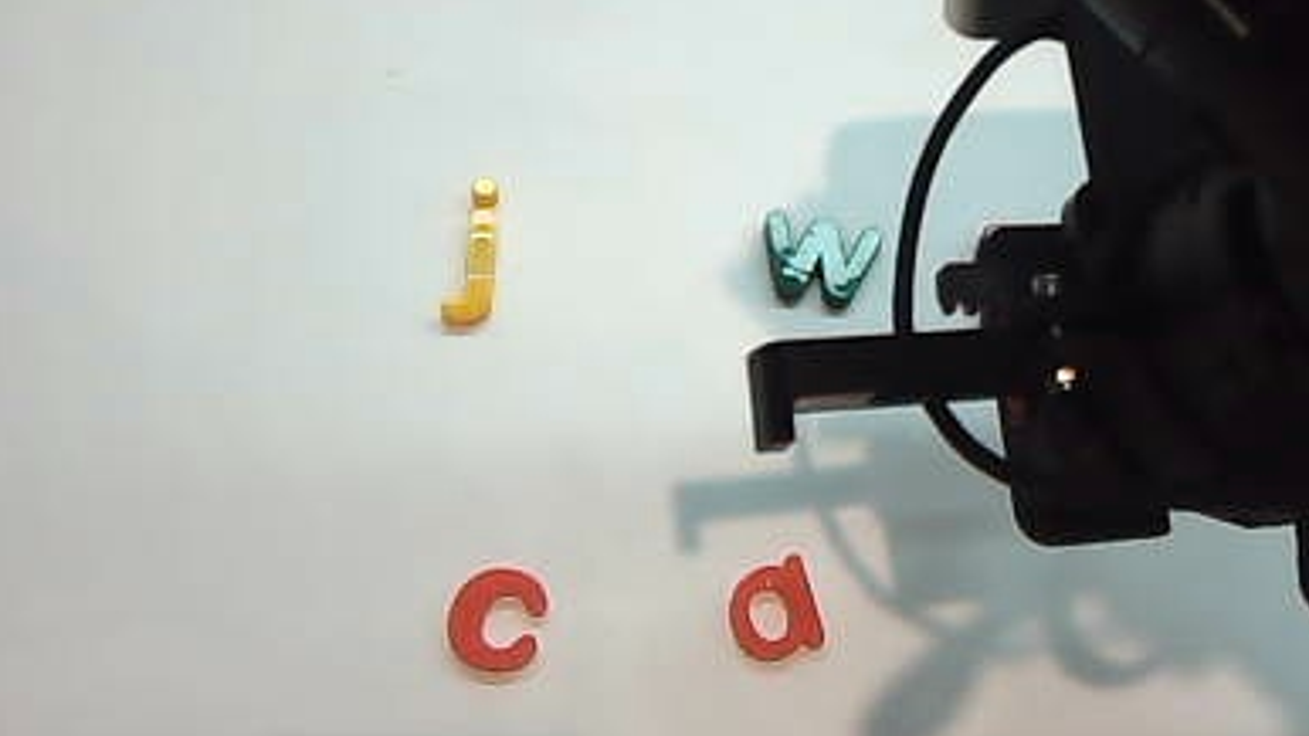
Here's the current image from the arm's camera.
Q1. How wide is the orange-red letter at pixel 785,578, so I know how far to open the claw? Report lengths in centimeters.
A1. 2.2

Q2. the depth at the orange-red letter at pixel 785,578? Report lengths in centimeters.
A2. 38.3

